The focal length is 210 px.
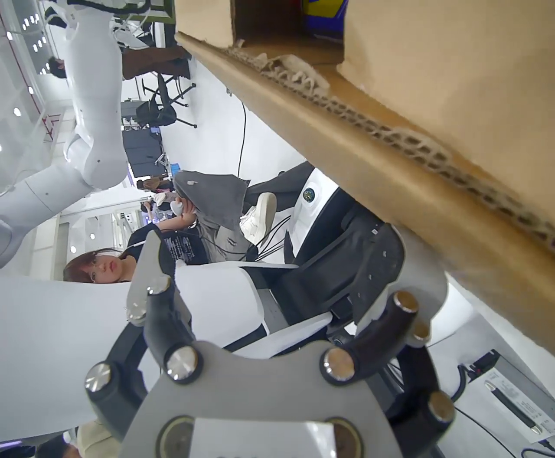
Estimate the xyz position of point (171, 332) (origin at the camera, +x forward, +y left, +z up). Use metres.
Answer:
(0.066, 0.032, -0.035)

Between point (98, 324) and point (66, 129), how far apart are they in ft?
22.964

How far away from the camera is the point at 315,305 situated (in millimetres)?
664

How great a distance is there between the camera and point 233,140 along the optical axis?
77.43 inches

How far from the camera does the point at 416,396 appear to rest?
0.061 m

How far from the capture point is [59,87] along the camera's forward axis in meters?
4.380

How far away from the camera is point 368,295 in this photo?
84 millimetres

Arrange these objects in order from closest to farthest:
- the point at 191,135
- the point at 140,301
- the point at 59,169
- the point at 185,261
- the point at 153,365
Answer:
the point at 140,301
the point at 153,365
the point at 59,169
the point at 185,261
the point at 191,135

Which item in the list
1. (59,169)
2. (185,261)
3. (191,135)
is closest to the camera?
(59,169)

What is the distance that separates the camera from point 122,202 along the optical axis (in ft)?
16.270

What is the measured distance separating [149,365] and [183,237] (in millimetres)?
834

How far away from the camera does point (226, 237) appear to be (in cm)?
96.2

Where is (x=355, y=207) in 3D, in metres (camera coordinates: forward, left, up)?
(0.674, -0.280, 0.050)

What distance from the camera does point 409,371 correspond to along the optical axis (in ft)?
0.214

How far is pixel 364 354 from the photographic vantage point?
5.8 centimetres

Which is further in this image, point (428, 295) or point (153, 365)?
point (153, 365)

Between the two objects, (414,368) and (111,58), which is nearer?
(414,368)

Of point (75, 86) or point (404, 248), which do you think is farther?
point (75, 86)

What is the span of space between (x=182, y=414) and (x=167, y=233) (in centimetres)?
115.1

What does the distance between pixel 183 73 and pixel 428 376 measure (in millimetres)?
3341

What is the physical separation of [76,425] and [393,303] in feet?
1.413

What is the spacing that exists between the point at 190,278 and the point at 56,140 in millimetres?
7031

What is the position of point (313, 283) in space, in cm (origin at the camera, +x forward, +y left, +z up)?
(70.1, -14.8, -20.7)
